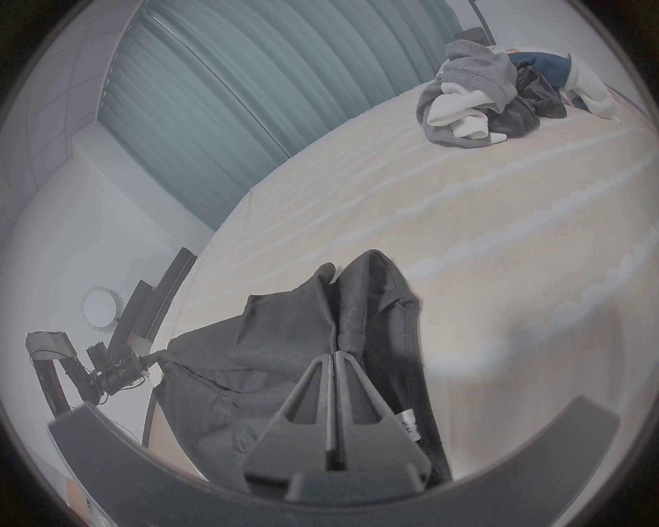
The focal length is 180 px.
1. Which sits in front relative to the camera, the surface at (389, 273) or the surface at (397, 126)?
the surface at (389, 273)
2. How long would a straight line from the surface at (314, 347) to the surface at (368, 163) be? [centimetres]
approximately 33.2cm
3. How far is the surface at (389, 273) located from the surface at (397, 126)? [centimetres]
approximately 44.7cm
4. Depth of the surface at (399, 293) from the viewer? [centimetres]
approximately 11.9cm
